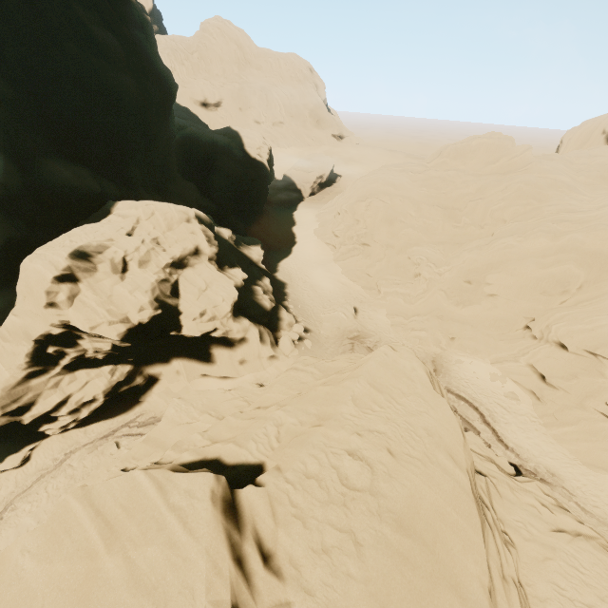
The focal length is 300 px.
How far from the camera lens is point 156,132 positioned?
3052 cm

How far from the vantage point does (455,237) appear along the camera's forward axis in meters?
30.5

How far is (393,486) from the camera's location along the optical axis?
7.26 metres

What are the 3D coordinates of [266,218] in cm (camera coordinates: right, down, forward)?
(-572, -1312, 4638)

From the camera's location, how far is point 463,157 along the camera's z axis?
33.5 m

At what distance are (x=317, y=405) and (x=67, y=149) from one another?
3048 centimetres

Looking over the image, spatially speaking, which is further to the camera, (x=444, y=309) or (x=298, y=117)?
(x=298, y=117)

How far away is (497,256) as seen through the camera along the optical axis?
25219mm

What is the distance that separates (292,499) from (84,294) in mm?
15009

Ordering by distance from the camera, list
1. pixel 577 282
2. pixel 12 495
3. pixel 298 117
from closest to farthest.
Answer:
pixel 12 495
pixel 577 282
pixel 298 117

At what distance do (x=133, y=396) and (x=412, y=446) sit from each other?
67.5 feet

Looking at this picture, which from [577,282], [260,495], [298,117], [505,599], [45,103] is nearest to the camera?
[260,495]

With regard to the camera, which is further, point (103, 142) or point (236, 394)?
point (103, 142)

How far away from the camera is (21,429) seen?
1820 centimetres

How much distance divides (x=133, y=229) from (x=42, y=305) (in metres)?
7.53

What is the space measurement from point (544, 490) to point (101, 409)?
24.8m

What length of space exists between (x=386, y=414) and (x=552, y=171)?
1252 inches

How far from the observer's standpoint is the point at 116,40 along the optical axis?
27125mm

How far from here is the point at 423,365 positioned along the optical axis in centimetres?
1057

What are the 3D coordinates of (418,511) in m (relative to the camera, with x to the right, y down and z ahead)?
(2.68, 4.86, 7.11)

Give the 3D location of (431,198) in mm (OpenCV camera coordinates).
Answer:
(13634, -11302, 32438)

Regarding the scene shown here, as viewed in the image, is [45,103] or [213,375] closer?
[213,375]

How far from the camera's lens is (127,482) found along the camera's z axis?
645cm
